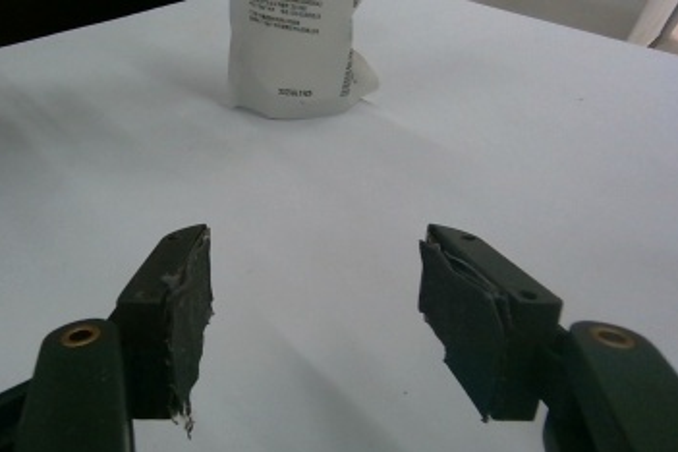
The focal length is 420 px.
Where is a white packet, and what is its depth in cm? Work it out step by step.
Location: (300, 76)
Opposite edges: (230, 58), (362, 58)
Size in pixels = 362 - 230 = 132 px
Physical size ≈ 8.0 cm
Distance = focal length · physical size / size in pixels = 420 · 8.0 / 132 = 25.5 cm
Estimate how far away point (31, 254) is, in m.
0.186
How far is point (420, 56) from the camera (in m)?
0.327
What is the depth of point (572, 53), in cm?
33.3
